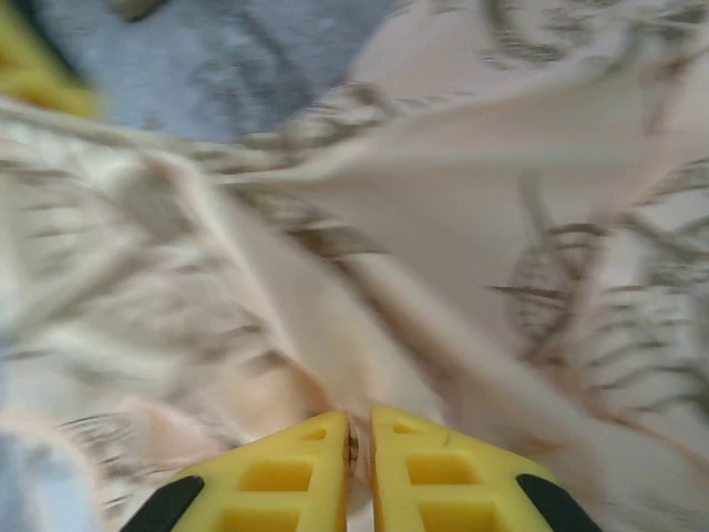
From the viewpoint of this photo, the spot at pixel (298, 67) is 12.0 in away.
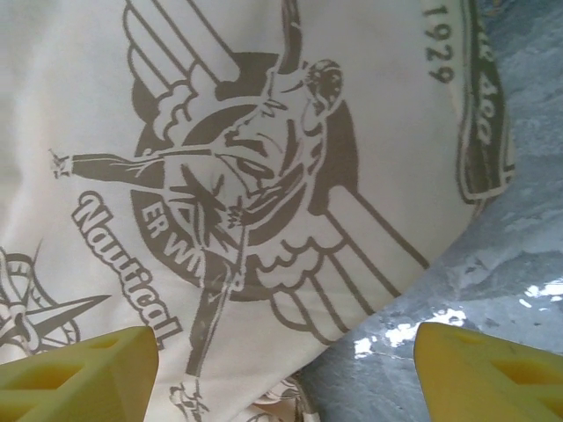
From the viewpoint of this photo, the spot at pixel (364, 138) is 4.0 in away.
